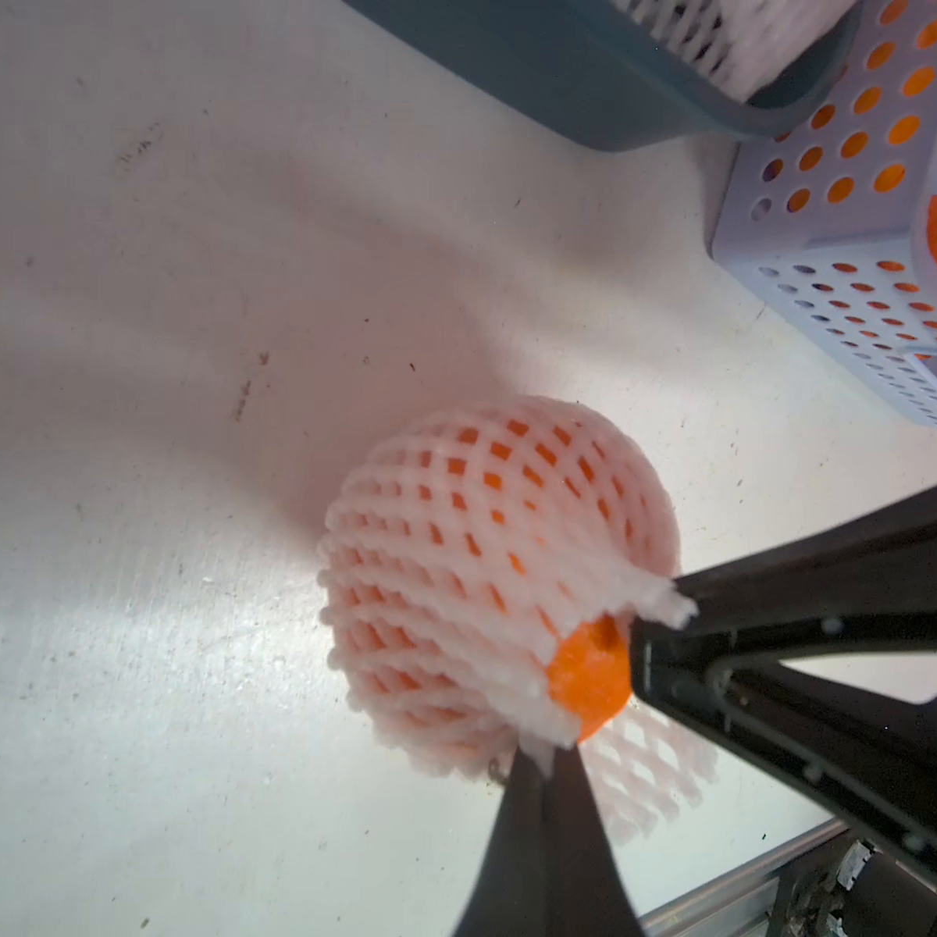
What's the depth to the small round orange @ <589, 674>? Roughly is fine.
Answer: 0.10 m.
